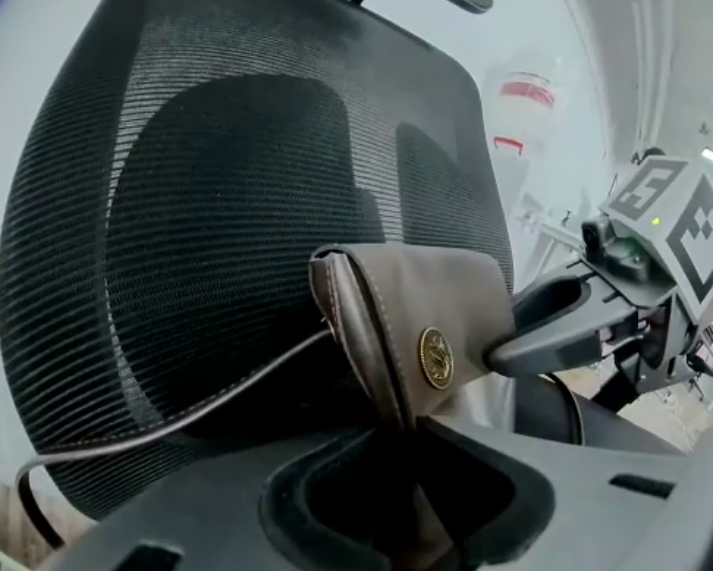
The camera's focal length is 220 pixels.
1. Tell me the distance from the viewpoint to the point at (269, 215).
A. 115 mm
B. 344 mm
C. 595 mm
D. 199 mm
A
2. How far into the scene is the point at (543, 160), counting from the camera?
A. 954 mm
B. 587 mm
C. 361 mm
B
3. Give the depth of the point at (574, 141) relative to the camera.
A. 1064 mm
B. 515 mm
A
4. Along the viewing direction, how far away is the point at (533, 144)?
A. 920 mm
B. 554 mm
B
